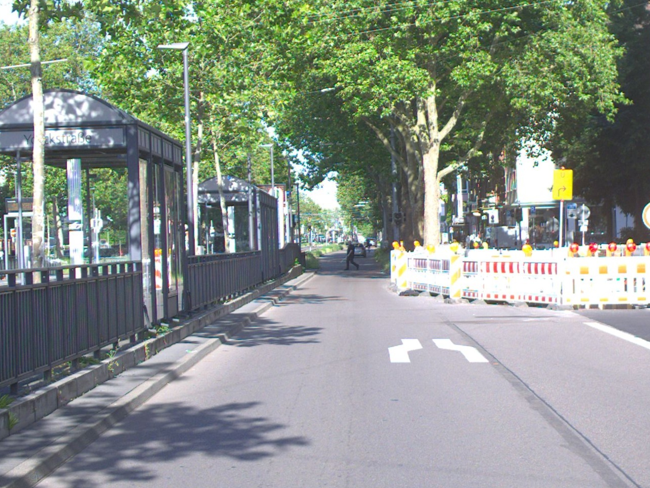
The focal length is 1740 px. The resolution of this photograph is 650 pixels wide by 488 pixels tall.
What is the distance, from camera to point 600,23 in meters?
71.9

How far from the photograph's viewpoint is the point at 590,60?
60892mm

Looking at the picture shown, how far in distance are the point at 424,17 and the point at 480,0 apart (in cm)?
604

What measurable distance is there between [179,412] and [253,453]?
289 cm

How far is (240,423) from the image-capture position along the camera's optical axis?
14293mm

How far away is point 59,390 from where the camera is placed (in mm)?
13972

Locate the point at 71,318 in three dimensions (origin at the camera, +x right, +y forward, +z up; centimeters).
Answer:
(-223, 1535, -65)

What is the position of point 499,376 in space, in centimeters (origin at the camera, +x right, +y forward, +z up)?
(192, 1912, -145)

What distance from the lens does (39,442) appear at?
11924 millimetres

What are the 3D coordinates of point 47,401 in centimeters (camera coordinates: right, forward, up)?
(-213, 1339, -121)

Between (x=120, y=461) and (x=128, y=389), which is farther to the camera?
(x=128, y=389)

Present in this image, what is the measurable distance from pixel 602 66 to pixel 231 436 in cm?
5064

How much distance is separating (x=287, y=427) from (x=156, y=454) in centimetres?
190

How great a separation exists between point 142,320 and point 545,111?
50.7 meters

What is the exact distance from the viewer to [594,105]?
2807 inches

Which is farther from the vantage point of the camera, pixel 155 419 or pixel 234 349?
pixel 234 349

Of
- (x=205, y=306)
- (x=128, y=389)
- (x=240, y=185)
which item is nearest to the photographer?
(x=128, y=389)

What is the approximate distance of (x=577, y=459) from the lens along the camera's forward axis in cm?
1195

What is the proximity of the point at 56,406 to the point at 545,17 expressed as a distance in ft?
185

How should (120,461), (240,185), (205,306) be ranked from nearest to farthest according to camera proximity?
(120,461), (205,306), (240,185)

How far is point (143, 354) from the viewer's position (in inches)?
746

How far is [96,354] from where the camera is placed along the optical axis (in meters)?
16.9

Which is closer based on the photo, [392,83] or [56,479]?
[56,479]
